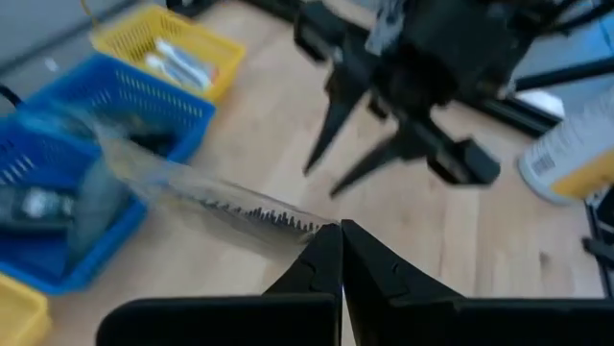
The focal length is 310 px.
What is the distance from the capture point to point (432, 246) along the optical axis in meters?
0.388

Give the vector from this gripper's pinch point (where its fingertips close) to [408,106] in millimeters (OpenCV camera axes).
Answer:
(60, -68, 109)

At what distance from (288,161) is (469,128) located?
1.124 ft

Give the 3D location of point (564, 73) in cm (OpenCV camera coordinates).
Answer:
(40.2, -16.1, 48.5)

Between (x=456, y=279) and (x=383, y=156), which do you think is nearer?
(x=383, y=156)

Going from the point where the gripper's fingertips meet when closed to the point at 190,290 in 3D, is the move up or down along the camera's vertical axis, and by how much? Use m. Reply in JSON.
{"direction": "down", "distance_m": 0.090}

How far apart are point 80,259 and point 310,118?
322 mm

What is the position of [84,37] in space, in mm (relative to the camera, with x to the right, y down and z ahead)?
(-1173, -720, 1604)

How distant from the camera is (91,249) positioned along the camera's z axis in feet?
0.812

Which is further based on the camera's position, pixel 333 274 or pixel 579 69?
pixel 579 69

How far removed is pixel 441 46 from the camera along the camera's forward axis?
161 millimetres

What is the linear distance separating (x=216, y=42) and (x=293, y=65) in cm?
13.6

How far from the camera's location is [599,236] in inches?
18.30

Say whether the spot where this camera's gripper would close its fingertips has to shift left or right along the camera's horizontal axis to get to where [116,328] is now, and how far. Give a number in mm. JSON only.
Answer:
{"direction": "left", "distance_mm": 33}

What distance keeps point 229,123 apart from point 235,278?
0.683ft

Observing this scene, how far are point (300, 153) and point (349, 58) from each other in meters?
0.220

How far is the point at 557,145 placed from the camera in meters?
0.450

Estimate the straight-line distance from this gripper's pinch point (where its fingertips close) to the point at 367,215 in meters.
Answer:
0.290

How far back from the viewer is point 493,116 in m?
0.574

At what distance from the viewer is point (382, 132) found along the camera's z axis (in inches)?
19.04

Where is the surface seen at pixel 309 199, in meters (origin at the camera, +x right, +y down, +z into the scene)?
(0.000, 0.029, 0.384)

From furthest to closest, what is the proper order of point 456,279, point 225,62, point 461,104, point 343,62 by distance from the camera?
point 461,104, point 225,62, point 456,279, point 343,62

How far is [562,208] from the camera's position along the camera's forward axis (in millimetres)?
485

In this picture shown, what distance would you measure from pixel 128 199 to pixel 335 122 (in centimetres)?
19.1

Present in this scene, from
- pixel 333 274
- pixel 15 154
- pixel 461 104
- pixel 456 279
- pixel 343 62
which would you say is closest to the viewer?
pixel 333 274

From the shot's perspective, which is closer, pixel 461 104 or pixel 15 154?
pixel 15 154

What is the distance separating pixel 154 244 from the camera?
310 millimetres
